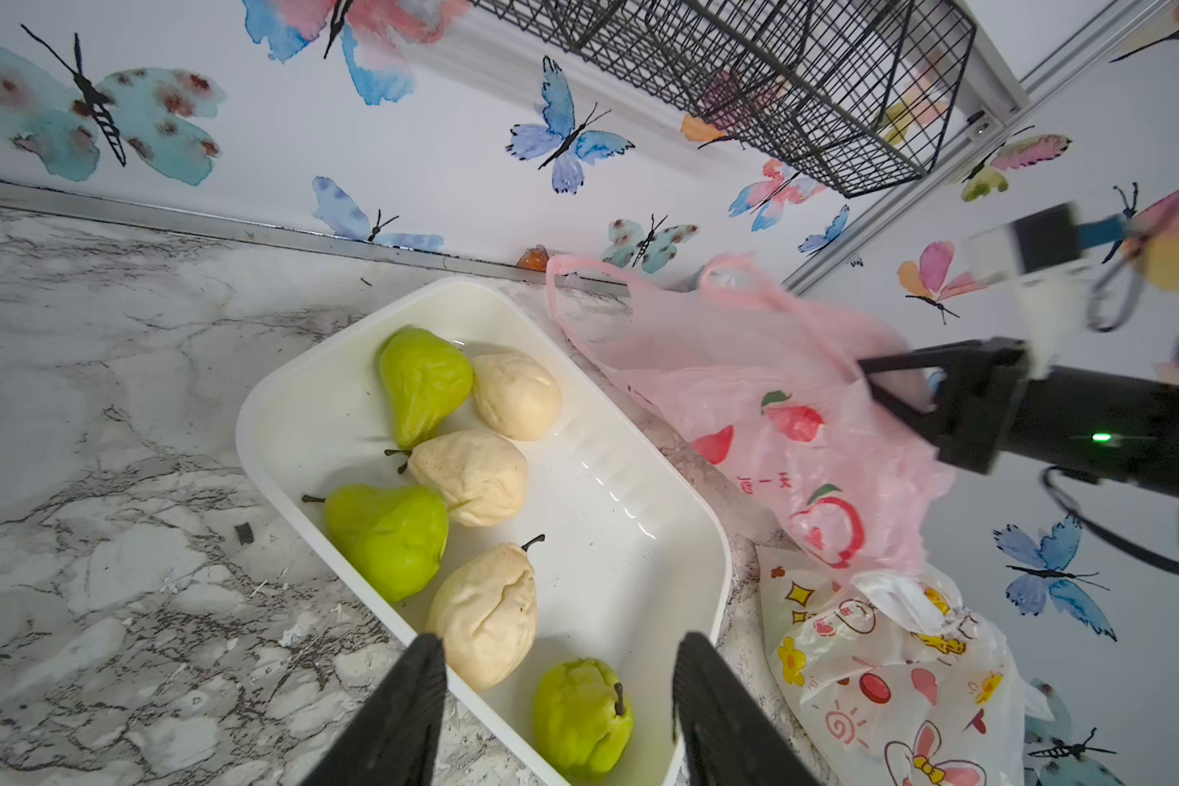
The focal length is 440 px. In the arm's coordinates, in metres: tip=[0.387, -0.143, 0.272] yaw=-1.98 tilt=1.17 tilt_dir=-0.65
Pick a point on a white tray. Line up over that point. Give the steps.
White tray: pixel (633, 562)
Spot straight below the gripper: (357, 715)
Offset right in the picture ≈ 0.223 m
Offset up in the picture ≈ 0.120 m
Picture right, in the arm's axes = (cos(yaw), sin(yaw)) = (cos(-1.98), sin(-1.98)) = (-0.398, -0.917)
Picture up, in the arm's axes = (-sin(yaw), cos(yaw)) = (0.917, -0.398)
Move = offset right × picture right + offset up × picture up = 0.223 × (-0.398, -0.917) + 0.120 × (0.917, -0.398) = (0.021, -0.252) m
Goal = tip + move = (0.387, -0.143) + (0.021, -0.252) = (0.408, -0.395) m
Length of the move = √(0.021² + (-0.252)²) = 0.253 m
Lined up before the move (within 0.02 m)? 0.253 ≥ 0.02, so no
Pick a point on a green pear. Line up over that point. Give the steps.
Green pear: pixel (423, 368)
Spot straight below the gripper: (357, 715)
Offset right in the picture ≈ -0.014 m (measured parallel to the ground, though from here the point appears right of the landing spot)
Offset up in the picture ≈ 0.203 m
Picture right, in the arm's axes = (cos(yaw), sin(yaw)) = (cos(-1.98), sin(-1.98)) = (-0.398, -0.917)
Picture up, in the arm's axes = (-sin(yaw), cos(yaw)) = (0.917, -0.398)
Move = offset right × picture right + offset up × picture up = -0.014 × (-0.398, -0.917) + 0.203 × (0.917, -0.398) = (0.192, -0.068) m
Goal = tip + move = (0.387, -0.143) + (0.192, -0.068) = (0.579, -0.211) m
Length of the move = √(0.192² + (-0.068)²) = 0.204 m
Lined up before the move (within 0.02 m)? 0.204 ≥ 0.02, so no
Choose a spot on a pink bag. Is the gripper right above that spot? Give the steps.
Pink bag: pixel (844, 459)
Spot straight below the gripper: (357, 715)
Offset right in the picture ≈ 0.290 m
Offset up in the picture ≈ 0.153 m
Picture right, in the arm's axes = (cos(yaw), sin(yaw)) = (cos(-1.98), sin(-1.98)) = (-0.398, -0.917)
Picture up, in the arm's axes = (-sin(yaw), cos(yaw)) = (0.917, -0.398)
Move = offset right × picture right + offset up × picture up = 0.290 × (-0.398, -0.917) + 0.153 × (0.917, -0.398) = (0.025, -0.327) m
Goal = tip + move = (0.387, -0.143) + (0.025, -0.327) = (0.412, -0.470) m
Length of the move = √(0.025² + (-0.327)²) = 0.328 m
Lined up (within 0.02 m)? 0.328 ≥ 0.02, so no
